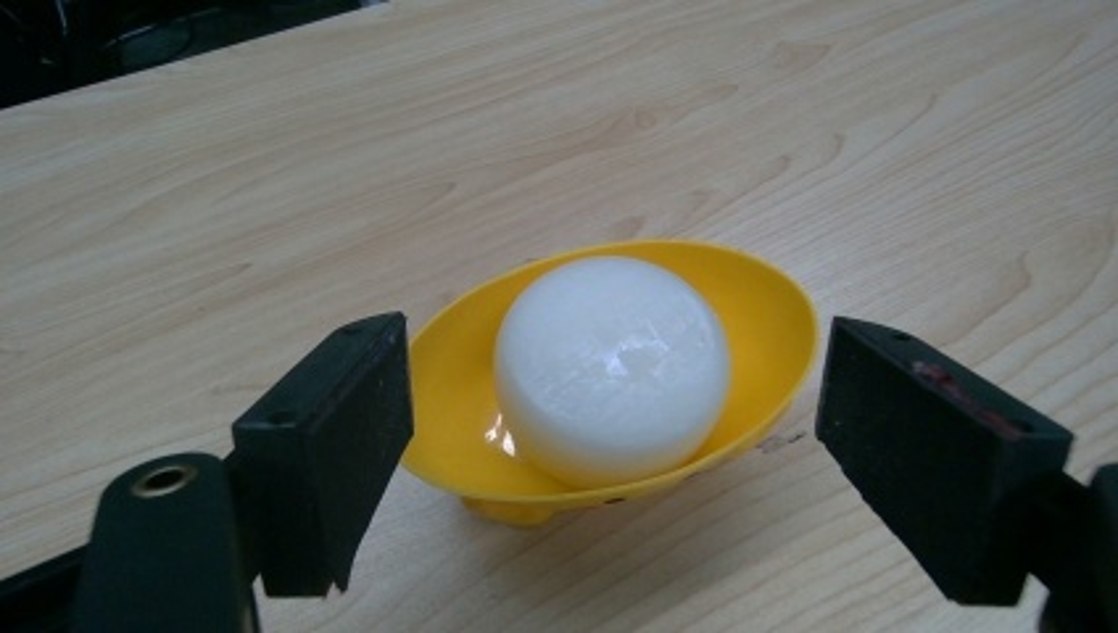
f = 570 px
[request] The round white soap bar width? Round it. Spell it out.
[reply] Six centimetres
